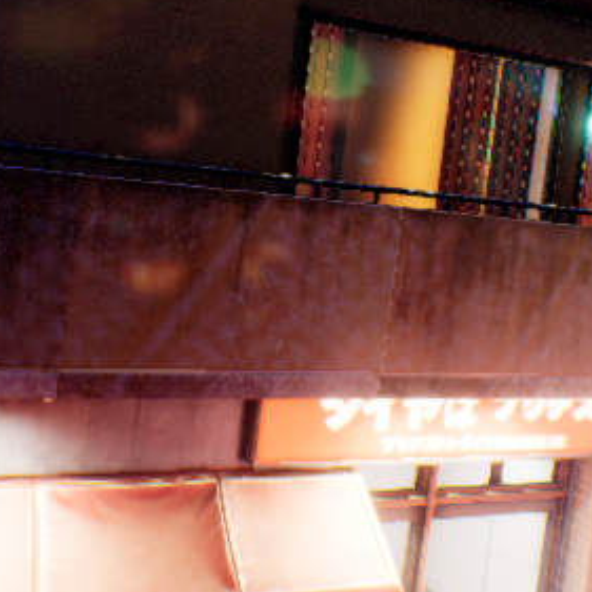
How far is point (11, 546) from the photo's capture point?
4464mm

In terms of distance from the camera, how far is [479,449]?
20.5 feet

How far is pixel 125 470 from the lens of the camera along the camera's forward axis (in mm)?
5158

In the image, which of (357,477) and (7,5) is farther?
(357,477)

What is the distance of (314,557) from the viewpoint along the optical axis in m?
5.25

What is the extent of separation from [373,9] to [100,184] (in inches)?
121

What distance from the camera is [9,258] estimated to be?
11.1 ft

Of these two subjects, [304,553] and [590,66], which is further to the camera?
[590,66]

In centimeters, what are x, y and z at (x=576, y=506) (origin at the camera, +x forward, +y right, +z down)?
(758, 280, 207)

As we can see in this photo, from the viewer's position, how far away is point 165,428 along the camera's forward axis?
5.11 m

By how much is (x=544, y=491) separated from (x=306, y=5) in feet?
17.7

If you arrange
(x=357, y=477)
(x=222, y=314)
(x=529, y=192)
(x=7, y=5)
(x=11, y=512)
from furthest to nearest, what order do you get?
1. (x=529, y=192)
2. (x=357, y=477)
3. (x=11, y=512)
4. (x=7, y=5)
5. (x=222, y=314)

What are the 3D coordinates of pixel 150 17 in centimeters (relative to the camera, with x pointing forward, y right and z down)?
(463, -107, -205)

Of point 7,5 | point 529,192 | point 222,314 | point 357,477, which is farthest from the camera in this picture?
point 529,192

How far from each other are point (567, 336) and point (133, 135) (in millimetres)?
3400

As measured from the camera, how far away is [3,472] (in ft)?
15.4

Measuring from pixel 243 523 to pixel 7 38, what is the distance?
12.6 feet

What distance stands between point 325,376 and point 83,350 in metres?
1.50

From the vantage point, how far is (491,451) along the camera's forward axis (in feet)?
20.7

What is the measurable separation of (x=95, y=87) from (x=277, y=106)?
1420mm

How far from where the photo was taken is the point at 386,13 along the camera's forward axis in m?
5.39

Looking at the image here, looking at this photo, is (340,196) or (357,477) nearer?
(357,477)

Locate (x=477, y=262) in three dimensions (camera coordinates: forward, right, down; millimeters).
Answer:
(4587, 1166, -254)
